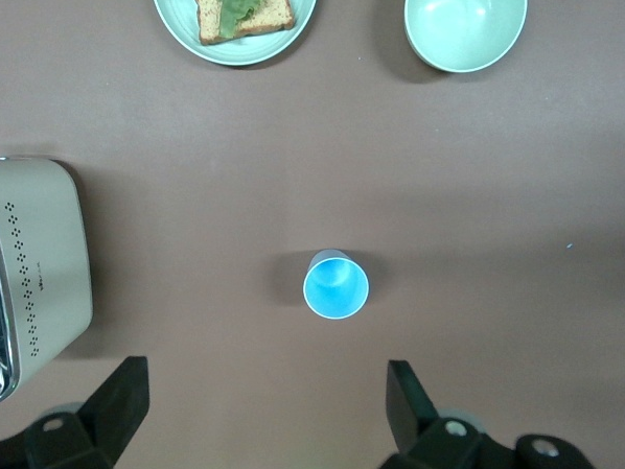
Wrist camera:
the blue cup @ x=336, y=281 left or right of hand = right
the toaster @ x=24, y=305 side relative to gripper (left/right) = left
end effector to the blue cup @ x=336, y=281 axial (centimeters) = 40
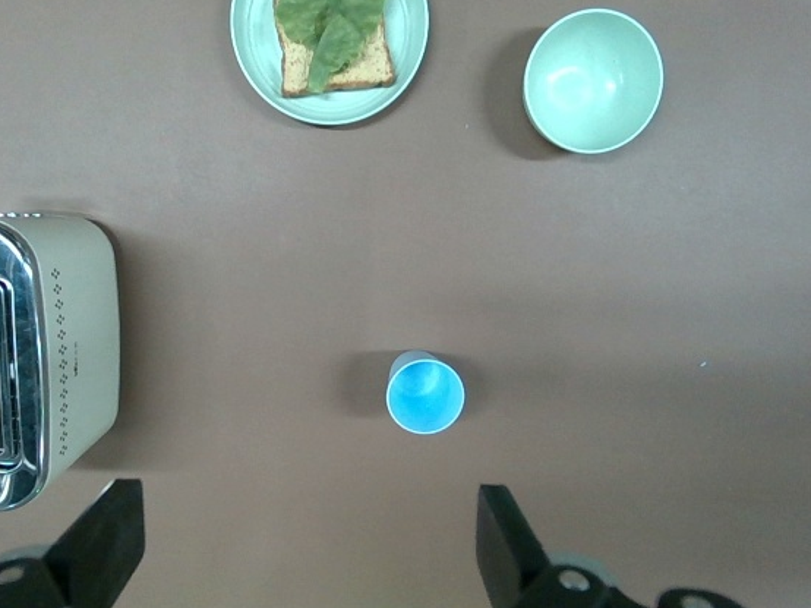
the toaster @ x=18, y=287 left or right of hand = left
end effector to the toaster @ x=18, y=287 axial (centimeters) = 29
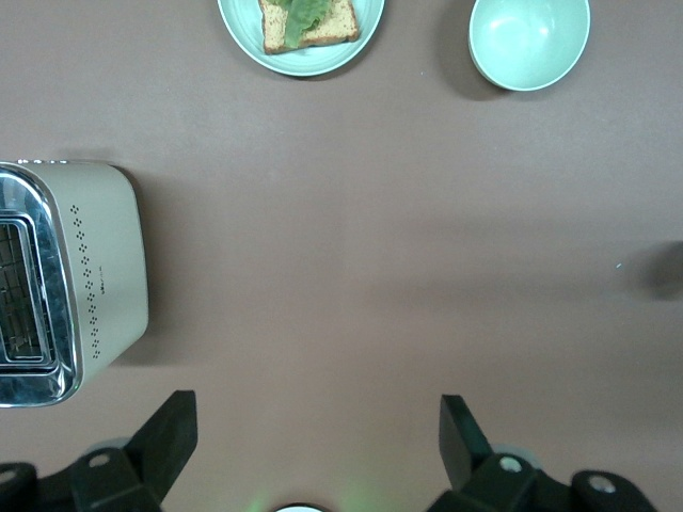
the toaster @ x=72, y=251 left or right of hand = left
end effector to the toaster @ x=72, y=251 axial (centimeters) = 25
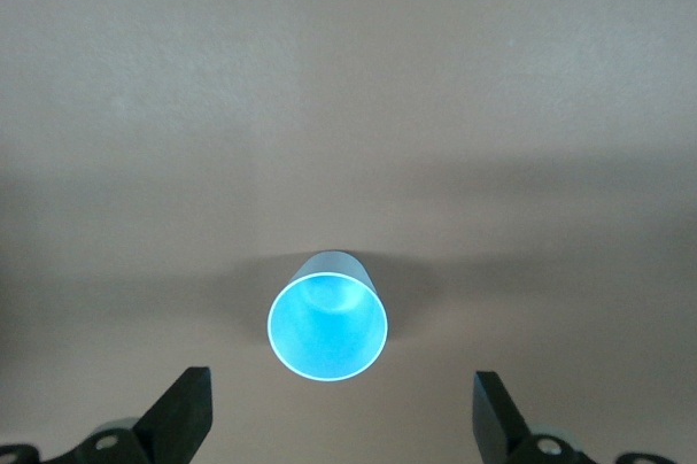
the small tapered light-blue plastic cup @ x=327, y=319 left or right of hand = left
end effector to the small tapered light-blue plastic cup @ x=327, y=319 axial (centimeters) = 19
